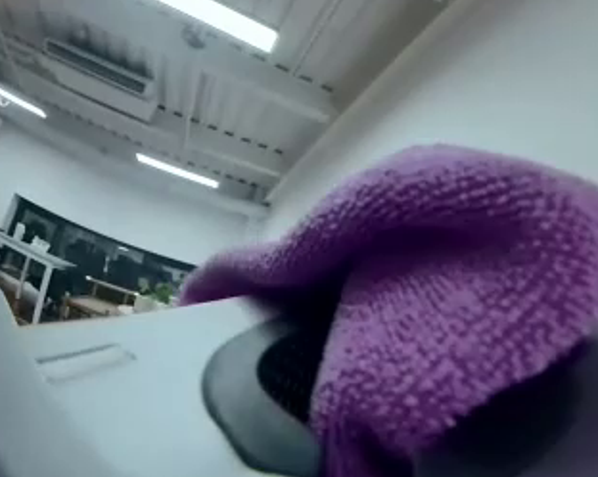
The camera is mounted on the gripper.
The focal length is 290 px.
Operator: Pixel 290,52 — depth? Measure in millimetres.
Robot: 2227
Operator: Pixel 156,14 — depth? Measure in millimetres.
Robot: 2111
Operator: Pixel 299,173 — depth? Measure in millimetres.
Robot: 3523
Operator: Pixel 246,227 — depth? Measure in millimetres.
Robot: 4940
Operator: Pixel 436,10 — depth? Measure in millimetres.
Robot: 1205
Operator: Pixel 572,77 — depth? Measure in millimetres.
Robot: 591
